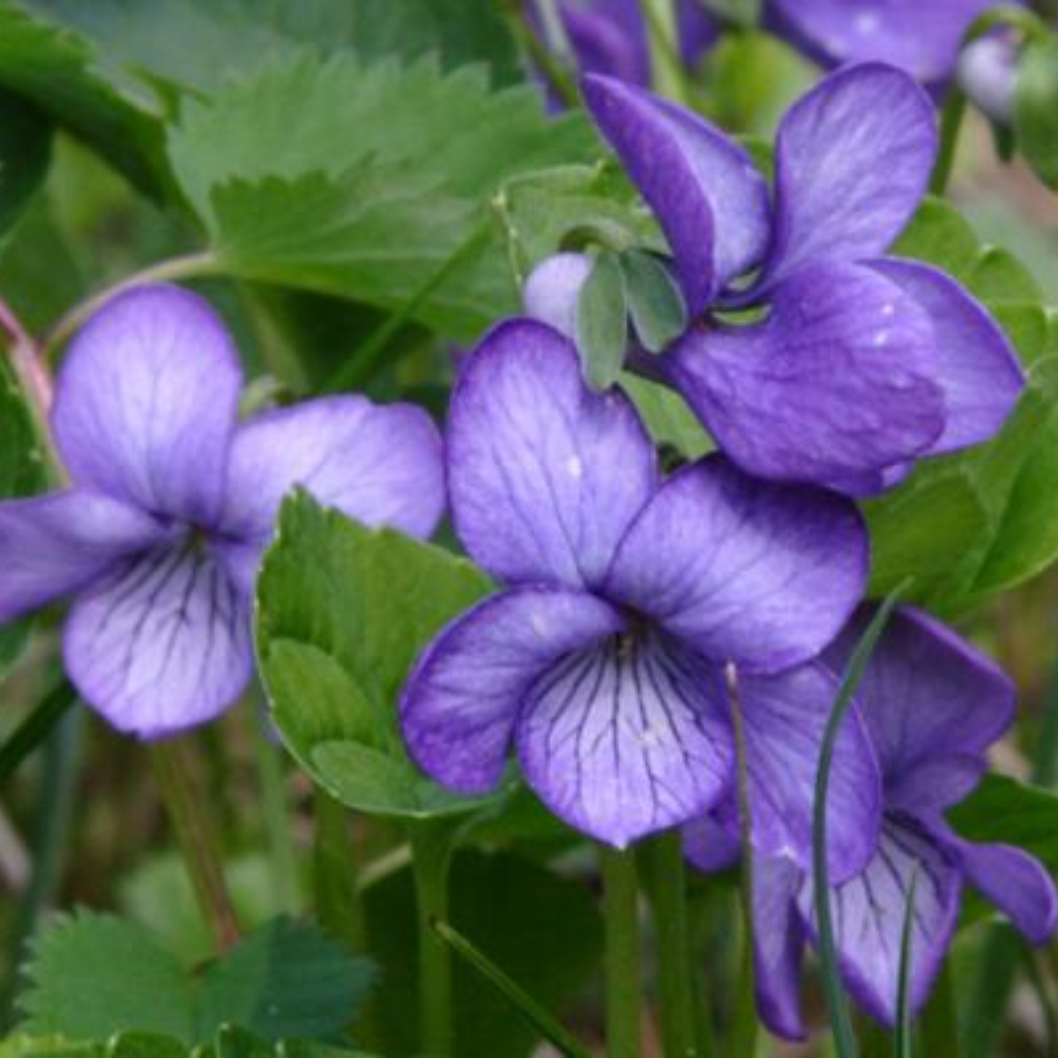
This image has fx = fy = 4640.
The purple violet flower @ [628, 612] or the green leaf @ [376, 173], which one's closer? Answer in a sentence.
The purple violet flower is closer.
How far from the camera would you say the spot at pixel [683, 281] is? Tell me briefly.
Estimated at 210 mm.
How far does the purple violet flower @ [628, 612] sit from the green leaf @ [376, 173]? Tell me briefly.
Roughly 44 mm.
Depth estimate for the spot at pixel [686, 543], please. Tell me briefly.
Estimated at 207 mm.
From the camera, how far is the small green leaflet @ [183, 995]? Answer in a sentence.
The depth is 230 mm.
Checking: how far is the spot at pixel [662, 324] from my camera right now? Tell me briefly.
Around 209 mm.
